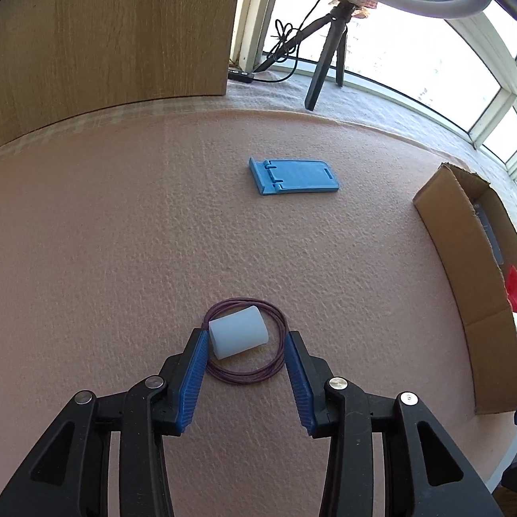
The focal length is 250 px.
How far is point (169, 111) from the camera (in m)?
0.220
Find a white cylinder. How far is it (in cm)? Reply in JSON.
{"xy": [241, 331], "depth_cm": 12.6}
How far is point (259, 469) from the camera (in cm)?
10.3
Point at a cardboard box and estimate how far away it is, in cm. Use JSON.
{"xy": [444, 201], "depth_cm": 17.3}
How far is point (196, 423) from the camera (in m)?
0.110
